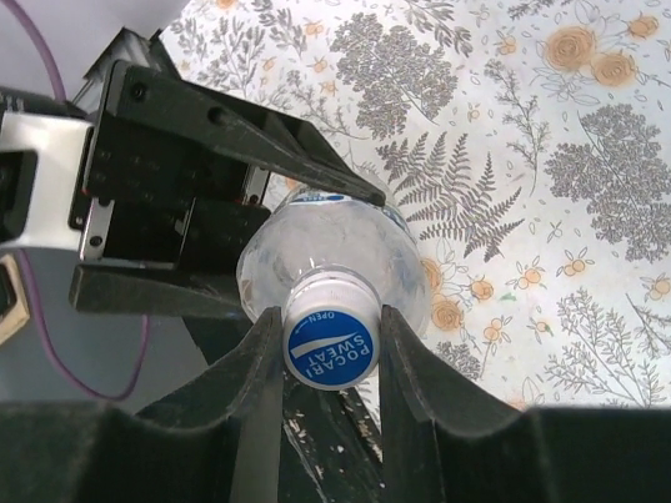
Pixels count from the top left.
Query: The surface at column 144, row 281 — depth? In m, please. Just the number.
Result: 0.227
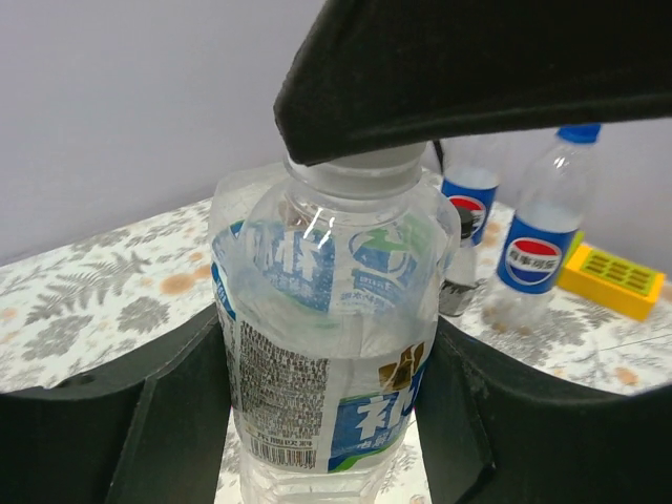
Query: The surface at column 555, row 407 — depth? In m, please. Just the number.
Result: 0.052
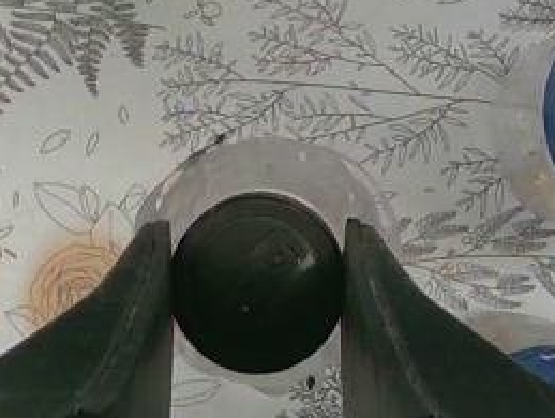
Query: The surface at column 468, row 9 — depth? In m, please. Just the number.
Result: 0.297
